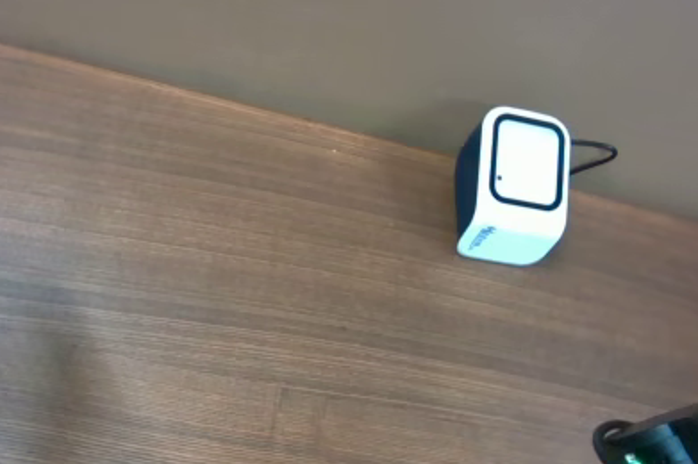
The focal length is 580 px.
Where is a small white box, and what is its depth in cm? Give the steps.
Position in the image: (513, 165)
Edges: (508, 262), (515, 109)
Size in pixels = sqrt((515 - 508)^2 + (262 - 109)^2) = 153 px
True size ≈ 13.9 cm
Distance from the camera = focal length * true size / size in pixels = 580 * 13.9 / 153 = 52.7 cm
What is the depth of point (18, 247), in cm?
46.7
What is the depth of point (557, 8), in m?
0.464
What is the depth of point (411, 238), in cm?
55.1
